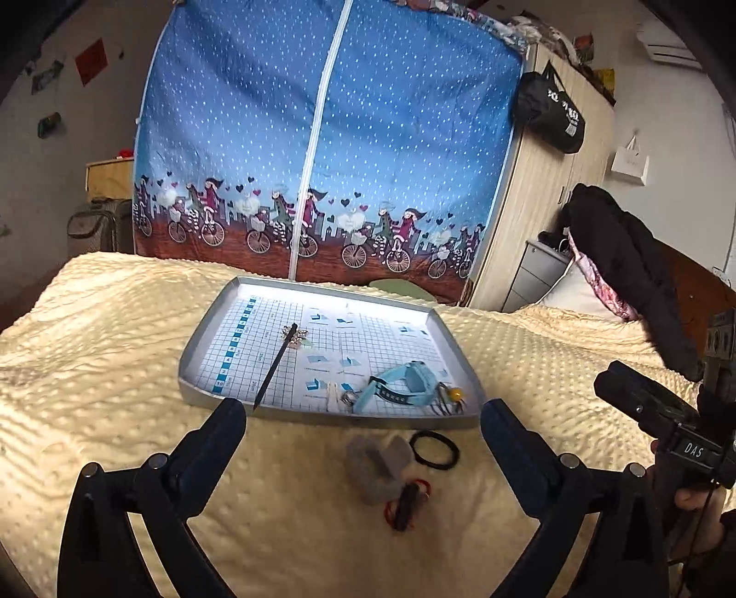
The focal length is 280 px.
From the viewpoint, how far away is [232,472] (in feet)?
0.652

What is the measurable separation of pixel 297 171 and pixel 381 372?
2.654 feet

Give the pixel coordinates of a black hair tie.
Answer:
(434, 450)

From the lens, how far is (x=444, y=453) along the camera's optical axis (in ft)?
0.911

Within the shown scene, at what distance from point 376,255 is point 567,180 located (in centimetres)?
108.4

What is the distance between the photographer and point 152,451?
0.171m

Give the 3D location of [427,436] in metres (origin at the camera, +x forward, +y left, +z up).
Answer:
(0.297, -0.072, -0.131)

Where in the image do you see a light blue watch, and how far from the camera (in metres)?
[400,384], 0.338 metres

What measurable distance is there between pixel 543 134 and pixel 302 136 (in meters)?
0.995

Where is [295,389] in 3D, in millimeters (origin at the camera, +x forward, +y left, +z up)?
(307, 77, -78)

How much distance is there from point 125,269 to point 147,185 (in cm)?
72.0

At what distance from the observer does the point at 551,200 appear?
1.084 meters

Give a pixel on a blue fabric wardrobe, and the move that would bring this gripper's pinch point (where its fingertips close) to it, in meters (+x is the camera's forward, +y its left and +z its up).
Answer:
(322,138), offset (0.696, 0.141, 0.664)

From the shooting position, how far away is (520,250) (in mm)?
1217

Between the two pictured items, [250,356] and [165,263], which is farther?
[165,263]

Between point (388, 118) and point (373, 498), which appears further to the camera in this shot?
point (388, 118)

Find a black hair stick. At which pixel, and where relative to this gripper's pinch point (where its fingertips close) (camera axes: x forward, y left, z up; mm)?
(275,364), offset (167, 96, -13)

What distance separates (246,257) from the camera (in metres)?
1.021

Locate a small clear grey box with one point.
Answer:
(377,462)

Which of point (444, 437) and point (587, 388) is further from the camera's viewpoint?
point (587, 388)

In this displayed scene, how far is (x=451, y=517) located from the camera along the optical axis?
0.663 ft

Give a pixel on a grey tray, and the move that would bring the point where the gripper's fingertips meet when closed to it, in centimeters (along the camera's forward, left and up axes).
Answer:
[203,334], offset (17.9, 19.8, 1.8)

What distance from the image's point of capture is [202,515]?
149mm
